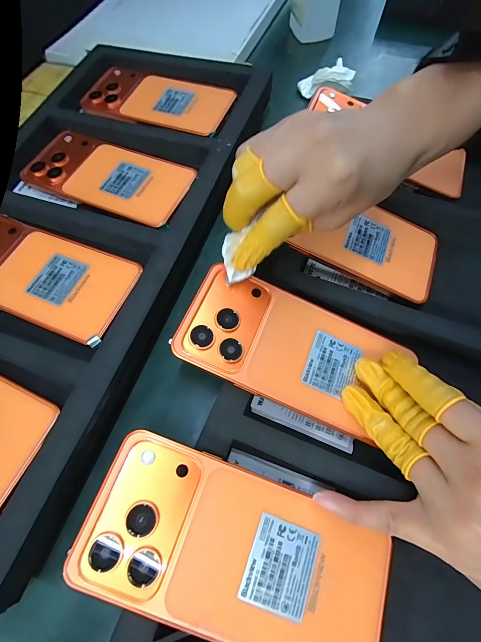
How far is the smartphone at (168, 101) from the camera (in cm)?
32.8
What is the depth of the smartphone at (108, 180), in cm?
29.2
